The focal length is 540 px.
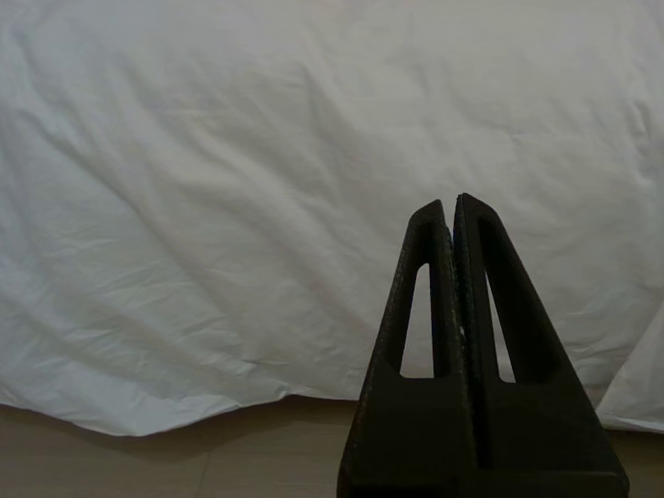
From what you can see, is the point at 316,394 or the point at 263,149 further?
the point at 316,394

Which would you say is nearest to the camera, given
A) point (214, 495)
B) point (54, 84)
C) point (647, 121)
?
point (647, 121)

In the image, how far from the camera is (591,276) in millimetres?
514

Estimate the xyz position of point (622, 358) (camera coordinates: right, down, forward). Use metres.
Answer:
(0.318, 0.120, 0.556)

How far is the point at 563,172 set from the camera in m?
0.477

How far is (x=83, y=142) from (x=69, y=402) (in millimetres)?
287

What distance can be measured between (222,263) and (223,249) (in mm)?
17

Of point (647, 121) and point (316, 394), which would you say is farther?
point (316, 394)

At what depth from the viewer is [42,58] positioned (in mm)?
532

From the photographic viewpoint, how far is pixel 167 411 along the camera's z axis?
64.6cm

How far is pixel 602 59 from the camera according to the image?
0.470 metres

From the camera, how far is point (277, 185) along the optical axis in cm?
52.5

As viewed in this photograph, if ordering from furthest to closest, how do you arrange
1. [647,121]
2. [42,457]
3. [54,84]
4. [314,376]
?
1. [42,457]
2. [314,376]
3. [54,84]
4. [647,121]

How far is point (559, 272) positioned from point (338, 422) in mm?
451

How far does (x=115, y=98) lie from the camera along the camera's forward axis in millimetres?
522

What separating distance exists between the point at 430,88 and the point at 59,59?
0.343m

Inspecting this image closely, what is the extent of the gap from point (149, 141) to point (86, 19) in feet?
0.440

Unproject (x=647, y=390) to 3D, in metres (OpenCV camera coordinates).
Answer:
(0.315, 0.143, 0.502)

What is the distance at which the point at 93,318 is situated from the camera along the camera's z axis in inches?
23.24

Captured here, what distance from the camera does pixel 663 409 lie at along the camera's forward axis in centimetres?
50.7

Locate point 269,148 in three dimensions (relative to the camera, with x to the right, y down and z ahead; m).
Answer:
(-0.056, -0.095, 0.515)

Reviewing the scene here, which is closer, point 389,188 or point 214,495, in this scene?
point 389,188

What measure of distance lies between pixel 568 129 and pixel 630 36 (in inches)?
4.56
